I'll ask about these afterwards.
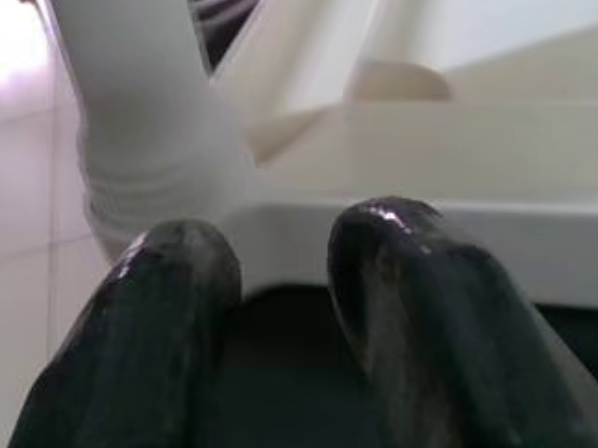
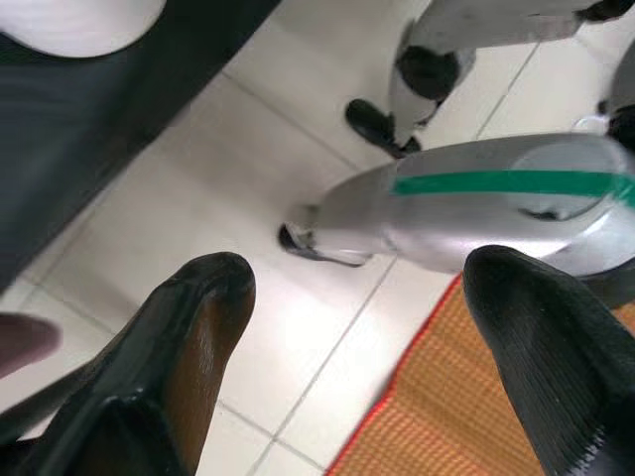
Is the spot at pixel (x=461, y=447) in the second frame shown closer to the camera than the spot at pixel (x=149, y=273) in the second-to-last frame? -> no
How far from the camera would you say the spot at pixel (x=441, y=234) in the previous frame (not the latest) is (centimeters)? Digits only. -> 8.4
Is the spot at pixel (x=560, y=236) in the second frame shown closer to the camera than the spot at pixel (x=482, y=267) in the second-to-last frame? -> no
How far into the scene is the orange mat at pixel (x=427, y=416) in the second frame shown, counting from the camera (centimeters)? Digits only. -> 78.9
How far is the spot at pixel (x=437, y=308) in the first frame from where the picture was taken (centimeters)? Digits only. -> 7.3
